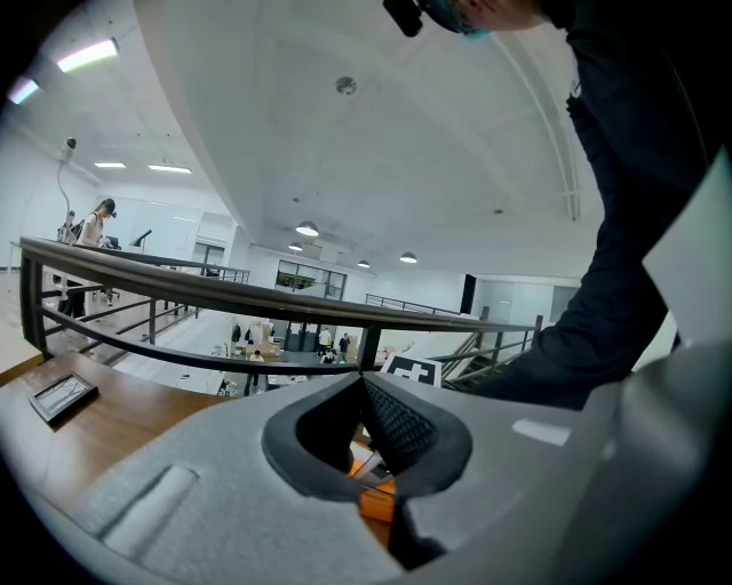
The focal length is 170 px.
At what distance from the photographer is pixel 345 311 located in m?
0.56

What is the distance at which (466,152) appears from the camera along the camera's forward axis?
2.03m

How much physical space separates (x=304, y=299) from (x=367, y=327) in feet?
0.81

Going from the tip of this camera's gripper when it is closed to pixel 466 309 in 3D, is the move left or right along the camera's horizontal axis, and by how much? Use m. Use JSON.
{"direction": "right", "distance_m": 3.578}

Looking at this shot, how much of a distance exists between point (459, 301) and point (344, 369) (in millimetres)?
5891

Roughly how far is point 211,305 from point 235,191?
3151mm

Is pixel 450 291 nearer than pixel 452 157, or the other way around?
pixel 452 157

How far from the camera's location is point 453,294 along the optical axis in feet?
18.66

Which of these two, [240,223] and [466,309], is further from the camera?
[466,309]

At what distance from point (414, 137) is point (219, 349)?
20.651 ft

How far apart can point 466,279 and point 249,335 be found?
9067 millimetres

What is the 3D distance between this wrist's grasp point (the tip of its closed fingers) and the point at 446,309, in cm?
637.3

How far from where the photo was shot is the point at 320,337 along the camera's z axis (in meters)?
8.39

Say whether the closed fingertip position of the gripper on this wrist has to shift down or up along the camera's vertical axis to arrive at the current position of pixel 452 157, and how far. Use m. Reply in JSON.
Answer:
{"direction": "up", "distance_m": 2.221}

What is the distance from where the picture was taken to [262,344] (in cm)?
685.9

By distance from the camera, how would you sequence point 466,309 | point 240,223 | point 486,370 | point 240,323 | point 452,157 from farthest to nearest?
point 240,323
point 466,309
point 240,223
point 452,157
point 486,370

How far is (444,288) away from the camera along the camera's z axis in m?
6.02

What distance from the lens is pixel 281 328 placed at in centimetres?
793.4

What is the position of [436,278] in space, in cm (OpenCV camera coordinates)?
(283.9, -47.8, 638.8)

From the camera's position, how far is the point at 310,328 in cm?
848.8

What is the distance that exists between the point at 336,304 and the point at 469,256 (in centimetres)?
519.7

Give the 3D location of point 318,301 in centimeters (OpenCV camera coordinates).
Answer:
(-13.9, 3.3, 52.5)

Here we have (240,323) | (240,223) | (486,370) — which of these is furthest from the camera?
(240,323)

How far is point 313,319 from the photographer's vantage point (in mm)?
517

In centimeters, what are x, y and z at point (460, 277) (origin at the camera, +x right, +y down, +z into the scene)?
(343.6, -47.6, 562.2)

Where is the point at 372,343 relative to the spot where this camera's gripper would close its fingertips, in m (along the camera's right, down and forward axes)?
(0.026, 0.145, 0.519)

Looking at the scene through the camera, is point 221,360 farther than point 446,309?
No
